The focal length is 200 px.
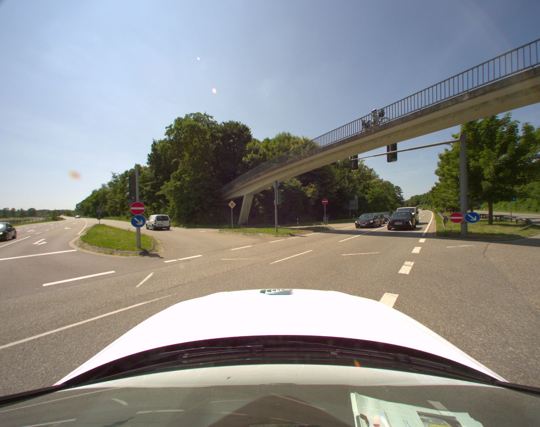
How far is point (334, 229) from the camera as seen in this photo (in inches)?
800

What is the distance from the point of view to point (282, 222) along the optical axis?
3094 centimetres

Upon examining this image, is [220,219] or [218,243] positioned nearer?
[218,243]

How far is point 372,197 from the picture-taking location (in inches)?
2429

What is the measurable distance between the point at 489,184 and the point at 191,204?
31874 millimetres

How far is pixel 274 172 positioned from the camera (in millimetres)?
21416

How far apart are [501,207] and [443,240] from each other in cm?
8719

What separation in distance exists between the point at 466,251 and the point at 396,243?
2.76 metres

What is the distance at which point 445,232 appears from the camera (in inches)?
447

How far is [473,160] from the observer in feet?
56.2

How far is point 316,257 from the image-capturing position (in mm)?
7018

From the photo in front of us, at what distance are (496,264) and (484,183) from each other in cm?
1317

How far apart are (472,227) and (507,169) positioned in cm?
535

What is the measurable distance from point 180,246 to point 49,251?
6.58 meters

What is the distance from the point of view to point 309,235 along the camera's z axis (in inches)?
565

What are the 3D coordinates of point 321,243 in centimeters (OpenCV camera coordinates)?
(253, 163, 1069)

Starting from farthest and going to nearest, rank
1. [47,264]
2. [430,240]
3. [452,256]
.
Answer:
[430,240] > [47,264] > [452,256]

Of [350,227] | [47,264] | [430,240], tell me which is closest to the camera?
[47,264]

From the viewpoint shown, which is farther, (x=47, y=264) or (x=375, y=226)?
(x=375, y=226)

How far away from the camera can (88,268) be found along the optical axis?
6.58m

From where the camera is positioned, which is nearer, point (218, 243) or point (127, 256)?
point (127, 256)

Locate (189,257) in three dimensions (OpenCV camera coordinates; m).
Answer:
(-3.36, 1.78, 8.07)

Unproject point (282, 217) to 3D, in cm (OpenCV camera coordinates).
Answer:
(132, 87, 3154)
